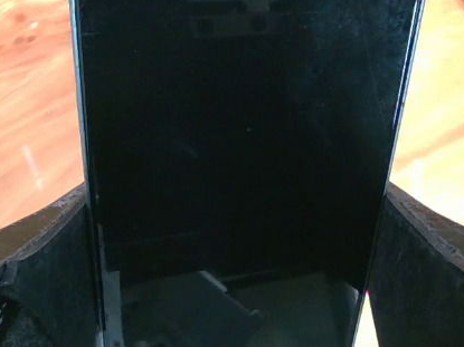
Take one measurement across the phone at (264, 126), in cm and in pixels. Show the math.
Actual size: about 6.7 cm
Edges: (82, 126), (397, 126)
Size in the image = 397 - 82 = 315 px
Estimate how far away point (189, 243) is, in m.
0.114
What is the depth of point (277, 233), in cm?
11.4
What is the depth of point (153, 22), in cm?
9.3
